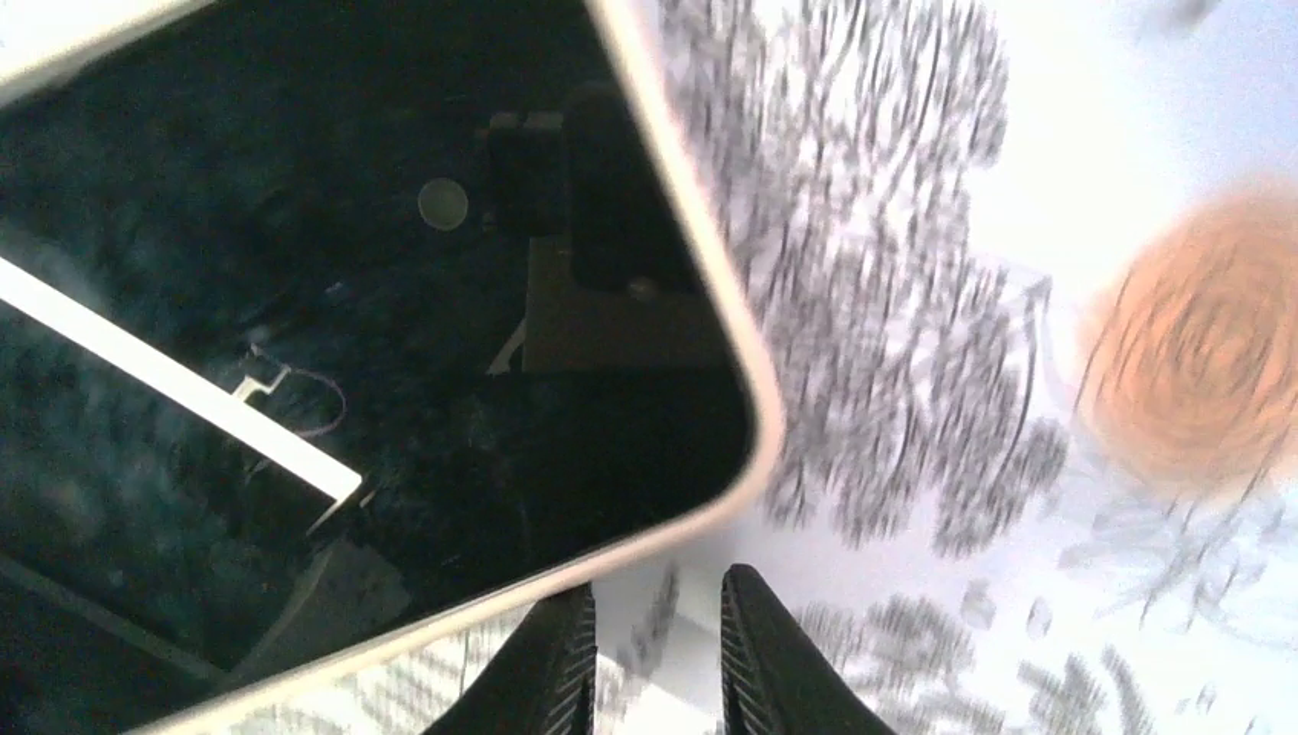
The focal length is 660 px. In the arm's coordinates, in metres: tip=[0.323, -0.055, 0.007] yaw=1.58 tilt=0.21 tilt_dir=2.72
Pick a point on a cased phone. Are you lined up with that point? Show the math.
Cased phone: pixel (335, 305)
Going straight down, the gripper lands at: (664, 601)
Offset right in the picture ~ -0.041 m
Offset up in the picture ~ 0.045 m
Picture right, in the arm's axes = (cos(yaw), sin(yaw)) = (cos(1.58), sin(1.58)) = (-0.009, 1.000)
Picture up, in the arm's axes = (-sin(yaw), cos(yaw)) = (-1.000, -0.009)
Move = offset right * picture right + offset up * picture up = -0.041 * (-0.009, 1.000) + 0.045 * (-1.000, -0.009) = (-0.045, -0.041) m
Target = tip + move = (0.323, -0.055) + (-0.045, -0.041) = (0.278, -0.096) m
Length of the move = sqrt((-0.045)**2 + (-0.041)**2) = 0.061 m
Lined up (within 0.02 m)? 0.061 >= 0.02, so no
